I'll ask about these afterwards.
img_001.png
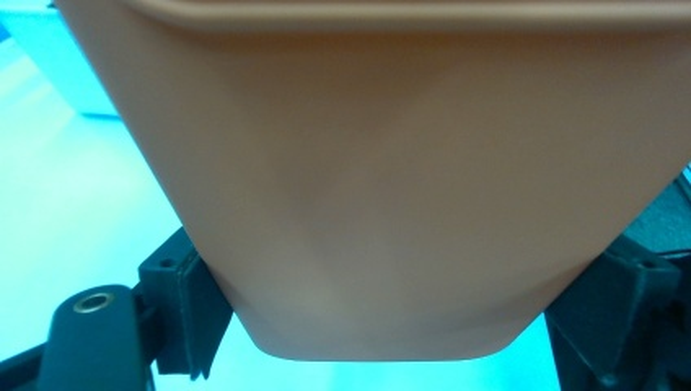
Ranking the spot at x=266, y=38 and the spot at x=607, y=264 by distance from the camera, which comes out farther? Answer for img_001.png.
The spot at x=607, y=264.
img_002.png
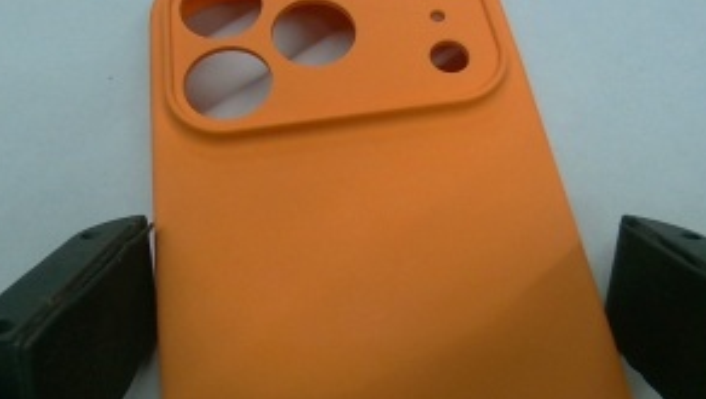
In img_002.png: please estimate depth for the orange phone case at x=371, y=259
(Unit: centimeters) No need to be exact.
9 centimetres.
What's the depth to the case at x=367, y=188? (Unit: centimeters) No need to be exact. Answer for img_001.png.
5 centimetres.
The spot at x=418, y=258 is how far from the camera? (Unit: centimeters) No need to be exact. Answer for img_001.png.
6 centimetres.
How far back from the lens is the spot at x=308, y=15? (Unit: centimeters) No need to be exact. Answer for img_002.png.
11 centimetres.
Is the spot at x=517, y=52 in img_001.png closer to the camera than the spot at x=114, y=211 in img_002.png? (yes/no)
Yes.
